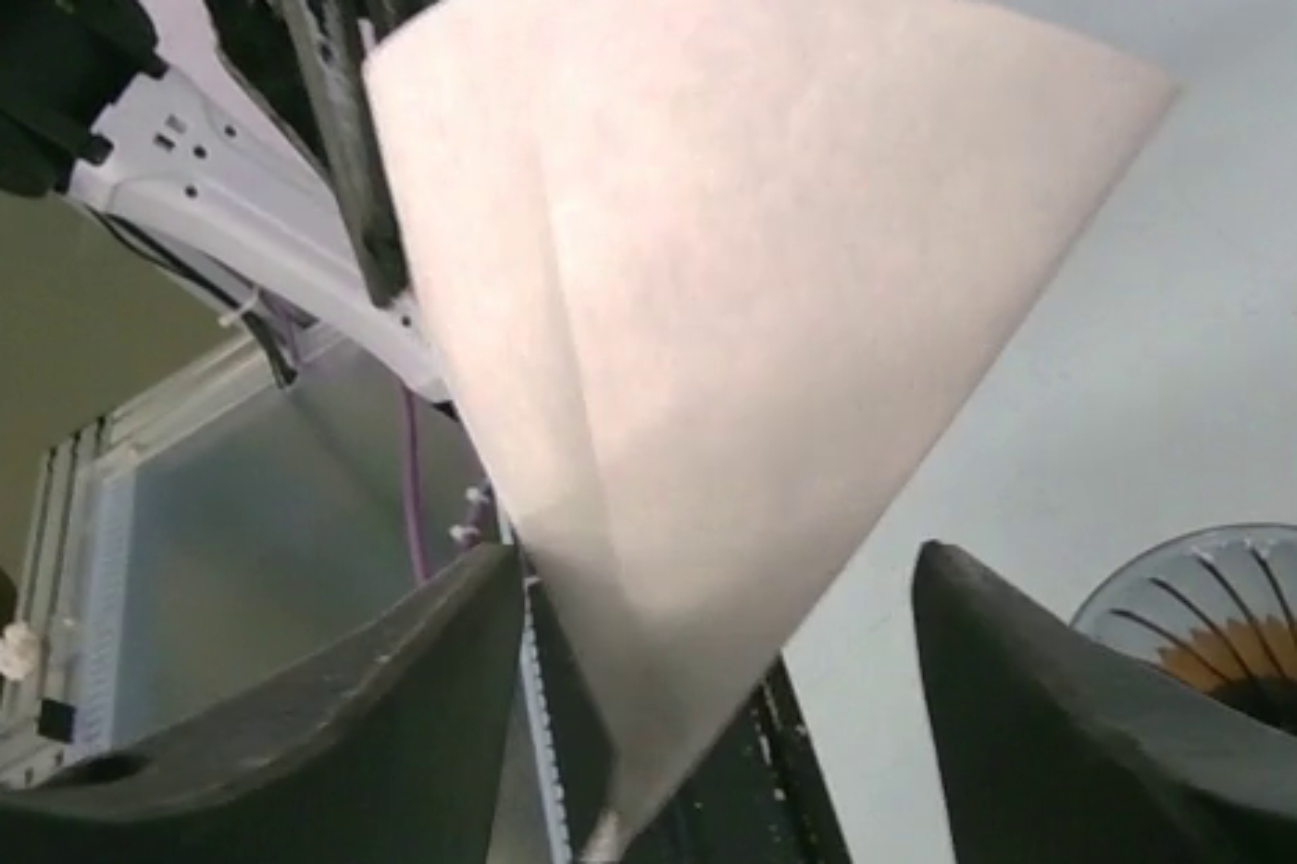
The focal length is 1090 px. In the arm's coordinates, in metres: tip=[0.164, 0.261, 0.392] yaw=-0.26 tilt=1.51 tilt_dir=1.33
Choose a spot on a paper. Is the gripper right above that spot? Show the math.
Paper: pixel (734, 212)
Going straight down, the gripper lands at: (717, 562)
Gap right in the image ≈ 0.024 m
Gap up in the image ≈ 0.012 m
Image right, in the arm's axes = (cos(yaw), sin(yaw)) = (cos(-0.26), sin(-0.26)) = (0.966, -0.257)
Image up, in the arm's axes = (-sin(yaw), cos(yaw)) = (0.257, 0.966)
Move = gap right × image right + gap up × image up = 0.024 × (0.966, -0.257) + 0.012 × (0.257, 0.966) = (0.026, 0.005) m
New position = tip + move = (0.164, 0.261) + (0.026, 0.005) = (0.190, 0.266) m
Length of the move = √(0.026² + 0.005²) = 0.026 m
Lined up (within 0.02 m)? 0.026 ≥ 0.02, so no
